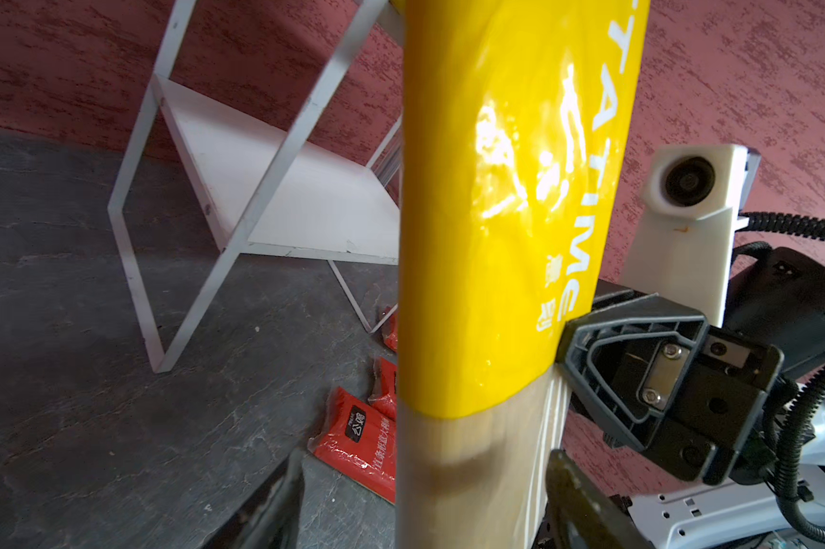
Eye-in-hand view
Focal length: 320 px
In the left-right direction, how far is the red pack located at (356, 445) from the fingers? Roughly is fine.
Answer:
Looks like 0.07 m left.
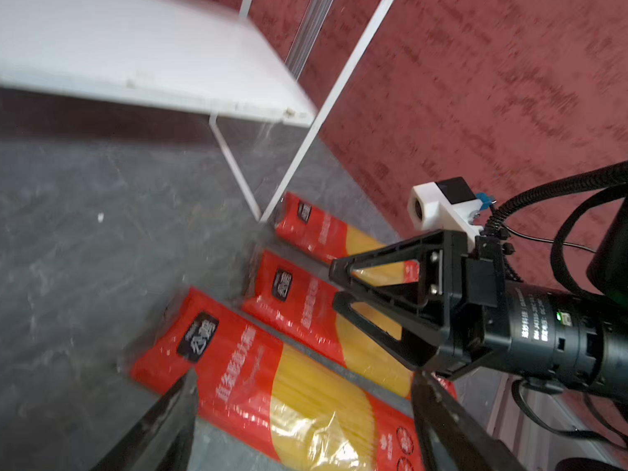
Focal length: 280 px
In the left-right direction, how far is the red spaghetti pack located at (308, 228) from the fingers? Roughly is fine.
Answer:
Looks like 0.01 m right.
